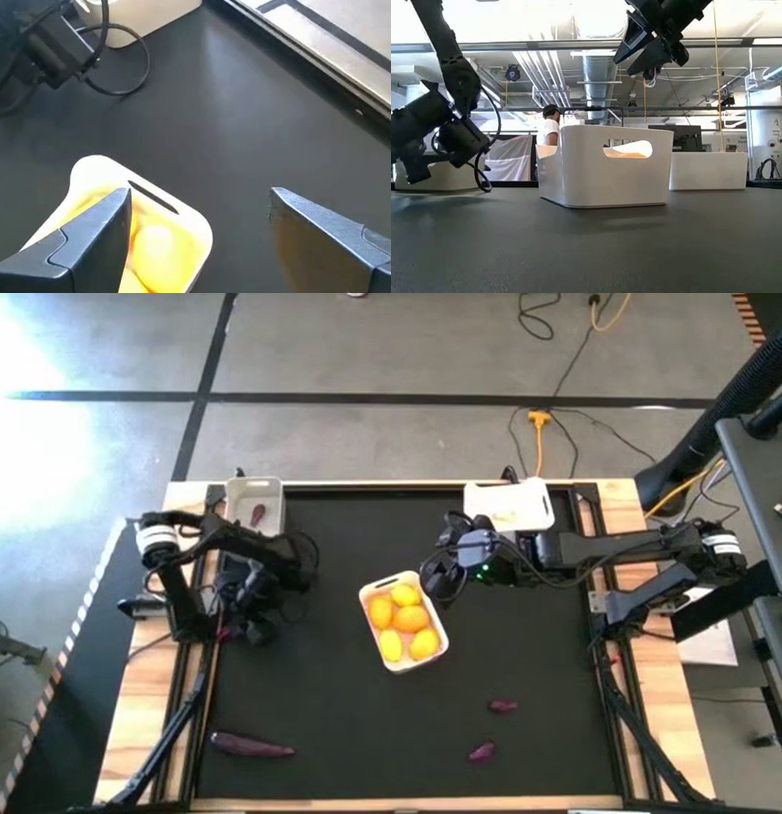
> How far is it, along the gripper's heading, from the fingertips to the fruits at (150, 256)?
approx. 12.4 cm
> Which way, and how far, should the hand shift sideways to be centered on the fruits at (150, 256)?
left 3.4 cm
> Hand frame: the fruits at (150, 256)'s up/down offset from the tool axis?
down 11.9 cm
